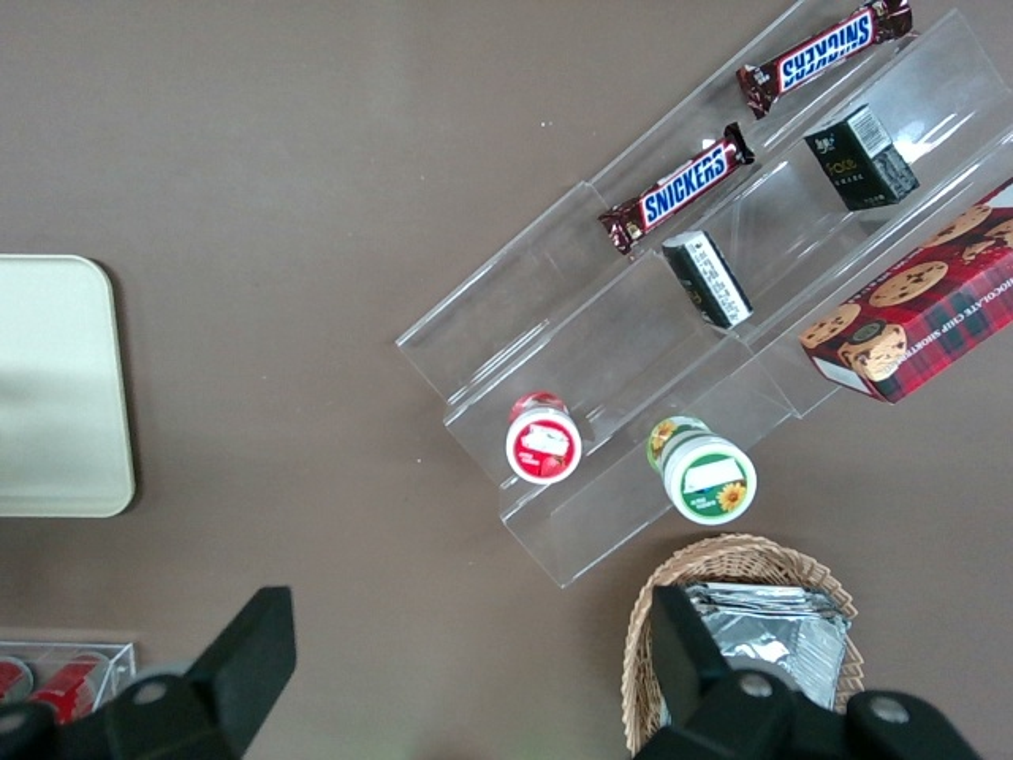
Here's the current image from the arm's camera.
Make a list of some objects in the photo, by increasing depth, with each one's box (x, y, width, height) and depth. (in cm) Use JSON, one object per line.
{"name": "white tub with green lid", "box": [647, 416, 110, 110], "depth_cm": 37.0}
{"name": "white tub with red label", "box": [505, 391, 77, 93], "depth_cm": 40.0}
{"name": "chocolate candy bar", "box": [662, 231, 90, 98], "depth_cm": 42.6}
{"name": "chocolate candy bar", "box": [598, 124, 157, 129], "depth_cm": 51.4}
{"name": "silver foil package", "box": [685, 583, 165, 126], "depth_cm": 57.6}
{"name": "clear plastic bin", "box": [397, 0, 513, 401], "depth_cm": 58.0}
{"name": "clear plastic bin", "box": [500, 336, 296, 250], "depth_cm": 58.7}
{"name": "clear acrylic tiered shelf", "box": [397, 0, 616, 586], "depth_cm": 58.9}
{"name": "clear plastic bin", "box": [445, 255, 278, 228], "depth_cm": 60.0}
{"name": "wicker basket", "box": [622, 534, 241, 220], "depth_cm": 62.2}

